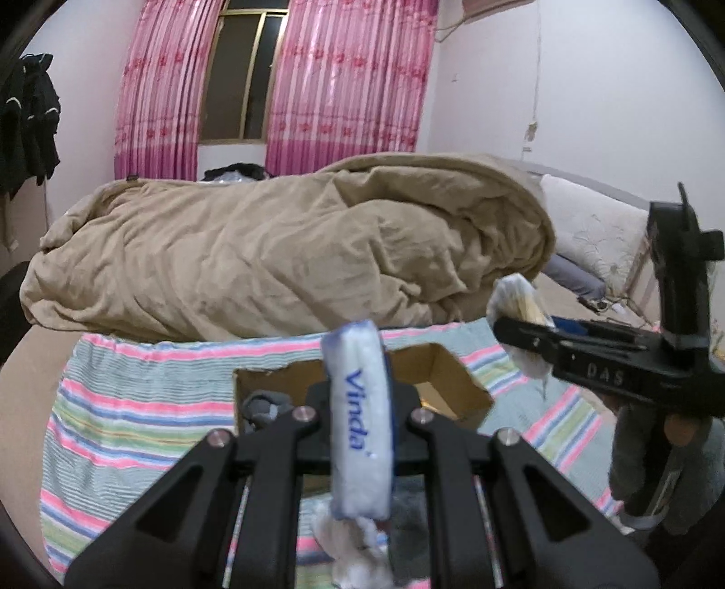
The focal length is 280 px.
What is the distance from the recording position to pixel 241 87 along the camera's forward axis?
1.957 meters

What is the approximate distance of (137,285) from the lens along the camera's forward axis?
13.68 inches

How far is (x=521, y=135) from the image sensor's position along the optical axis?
1.583m

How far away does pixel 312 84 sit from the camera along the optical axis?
2.053 metres

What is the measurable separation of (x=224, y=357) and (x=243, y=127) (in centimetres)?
268.4

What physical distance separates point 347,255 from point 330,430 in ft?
1.176

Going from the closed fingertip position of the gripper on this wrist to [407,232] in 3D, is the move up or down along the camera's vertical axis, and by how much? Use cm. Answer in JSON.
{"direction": "up", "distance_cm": 13.9}

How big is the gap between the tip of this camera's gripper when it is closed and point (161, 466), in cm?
27.4

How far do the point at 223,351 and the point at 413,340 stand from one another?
288 millimetres

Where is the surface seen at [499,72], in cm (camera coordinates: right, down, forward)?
(116.9, -187.4, 157.4)

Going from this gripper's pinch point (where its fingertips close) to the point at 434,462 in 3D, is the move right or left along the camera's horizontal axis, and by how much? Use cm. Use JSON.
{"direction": "right", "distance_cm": 1.9}

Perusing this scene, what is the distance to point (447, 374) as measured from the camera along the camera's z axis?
1.096 ft

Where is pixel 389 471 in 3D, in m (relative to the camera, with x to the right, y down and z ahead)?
(0.008, 0.051, 0.067)

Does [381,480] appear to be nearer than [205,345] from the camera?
Yes

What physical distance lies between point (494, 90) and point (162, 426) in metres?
2.742

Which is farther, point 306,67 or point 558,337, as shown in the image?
point 306,67

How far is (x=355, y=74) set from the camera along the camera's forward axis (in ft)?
6.901

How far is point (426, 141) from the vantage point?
107.12 inches

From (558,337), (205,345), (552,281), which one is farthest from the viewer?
(552,281)

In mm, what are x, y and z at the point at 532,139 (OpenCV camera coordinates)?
(1238, -1109, 1501)

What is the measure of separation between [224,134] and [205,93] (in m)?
0.507

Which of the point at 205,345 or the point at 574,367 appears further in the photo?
the point at 205,345

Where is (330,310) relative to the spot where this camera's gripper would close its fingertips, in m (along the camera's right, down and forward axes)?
(-0.047, -0.009, 0.288)

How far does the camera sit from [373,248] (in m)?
0.441

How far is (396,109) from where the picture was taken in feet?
7.875

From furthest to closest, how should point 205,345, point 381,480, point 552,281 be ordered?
point 552,281 → point 205,345 → point 381,480

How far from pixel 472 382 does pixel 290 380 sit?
204 millimetres
